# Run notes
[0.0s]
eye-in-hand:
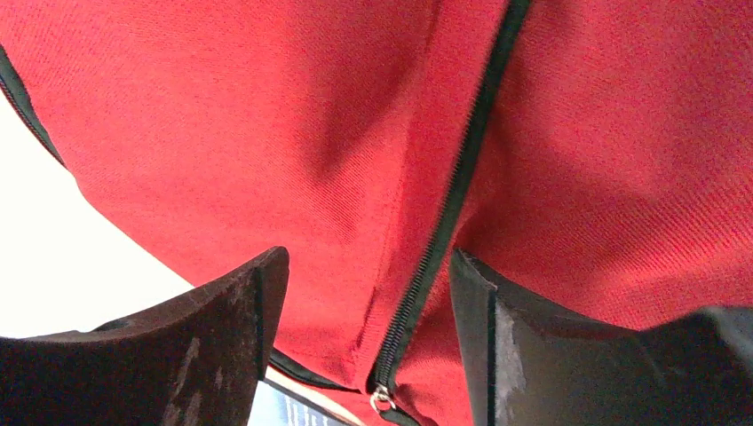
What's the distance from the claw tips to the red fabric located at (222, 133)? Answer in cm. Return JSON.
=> {"value_cm": 8.1}
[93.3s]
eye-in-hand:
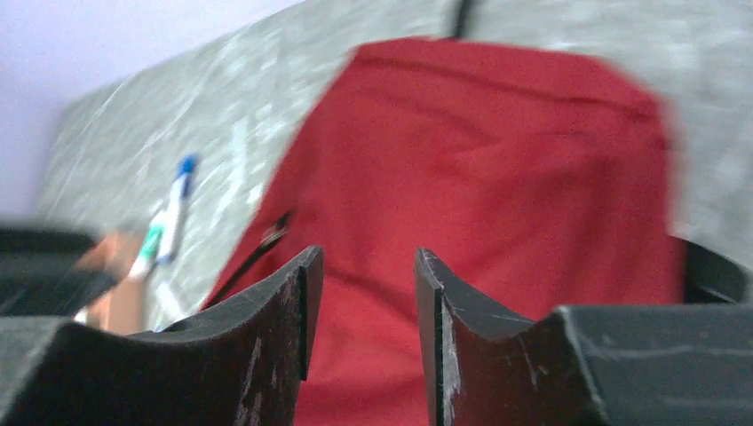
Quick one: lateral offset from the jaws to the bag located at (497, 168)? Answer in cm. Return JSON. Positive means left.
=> {"left_cm": -8.6}
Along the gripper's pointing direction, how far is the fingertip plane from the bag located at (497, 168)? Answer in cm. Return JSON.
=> {"value_cm": 11.8}
